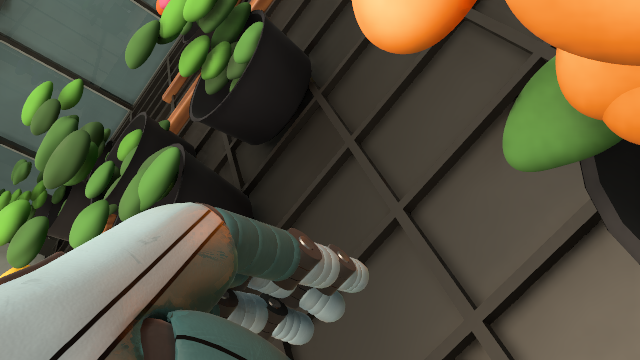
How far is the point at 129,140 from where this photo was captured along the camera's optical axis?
1.476m

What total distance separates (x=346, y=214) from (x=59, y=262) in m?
0.804

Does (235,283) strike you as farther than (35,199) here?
No

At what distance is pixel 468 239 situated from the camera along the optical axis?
662mm

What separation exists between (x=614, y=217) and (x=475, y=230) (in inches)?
13.76

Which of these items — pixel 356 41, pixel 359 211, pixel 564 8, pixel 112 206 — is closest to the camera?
pixel 564 8

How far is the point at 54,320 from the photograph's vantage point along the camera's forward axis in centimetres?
6.6

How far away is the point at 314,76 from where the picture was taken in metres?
1.220

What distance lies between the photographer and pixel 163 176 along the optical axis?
0.906 metres

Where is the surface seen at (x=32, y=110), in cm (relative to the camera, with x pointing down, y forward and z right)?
(-18.1, 136.6, -75.0)

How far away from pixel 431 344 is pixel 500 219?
17.3 centimetres

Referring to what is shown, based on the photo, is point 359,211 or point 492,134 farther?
point 359,211

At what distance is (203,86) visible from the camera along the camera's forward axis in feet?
4.182

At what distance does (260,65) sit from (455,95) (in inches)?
16.92

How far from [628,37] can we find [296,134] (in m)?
1.071

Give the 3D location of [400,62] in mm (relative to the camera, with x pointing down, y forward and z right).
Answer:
(-217, 967, 149)

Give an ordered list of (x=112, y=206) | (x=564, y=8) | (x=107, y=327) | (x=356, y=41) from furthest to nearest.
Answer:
(x=112, y=206) > (x=356, y=41) > (x=564, y=8) > (x=107, y=327)

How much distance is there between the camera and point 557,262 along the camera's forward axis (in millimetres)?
557

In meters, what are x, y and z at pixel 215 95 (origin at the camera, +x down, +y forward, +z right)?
(-0.208, 1.287, -0.257)

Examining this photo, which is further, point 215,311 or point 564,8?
point 215,311

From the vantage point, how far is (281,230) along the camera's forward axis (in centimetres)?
14.8

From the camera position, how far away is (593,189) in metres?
0.332

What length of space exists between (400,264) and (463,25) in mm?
419
